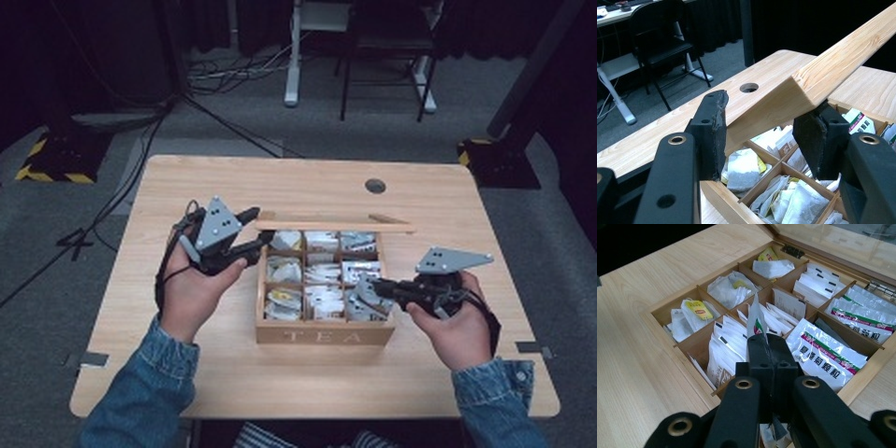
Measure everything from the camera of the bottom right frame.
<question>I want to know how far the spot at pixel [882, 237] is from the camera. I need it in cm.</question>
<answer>18.5</answer>
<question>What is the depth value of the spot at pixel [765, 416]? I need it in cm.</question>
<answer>8.2</answer>
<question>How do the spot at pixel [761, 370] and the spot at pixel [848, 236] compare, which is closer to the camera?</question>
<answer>spot at pixel [761, 370]</answer>
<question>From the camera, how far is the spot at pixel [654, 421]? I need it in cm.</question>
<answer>23.5</answer>
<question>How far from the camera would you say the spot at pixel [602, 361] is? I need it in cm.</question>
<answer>29.7</answer>
